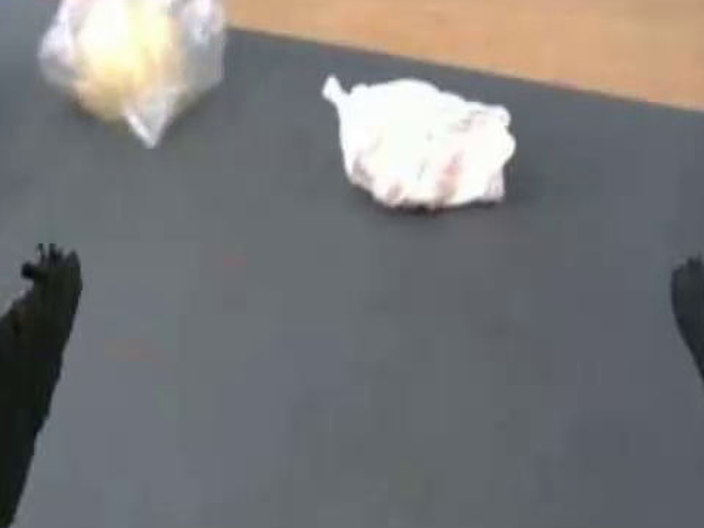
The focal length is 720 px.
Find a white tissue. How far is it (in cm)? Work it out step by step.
Pixel: (422, 148)
Edge pixels: (341, 141), (513, 147)
Size in the image = √((513 - 341)² + (147 - 141)²) = 172 px
Real size ≈ 8.9 cm
Distance = focal length × real size / size in the image = 720 × 8.9 / 172 = 37.3 cm
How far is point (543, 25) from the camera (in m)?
0.53
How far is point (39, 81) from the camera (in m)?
0.51
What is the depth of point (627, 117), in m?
0.43
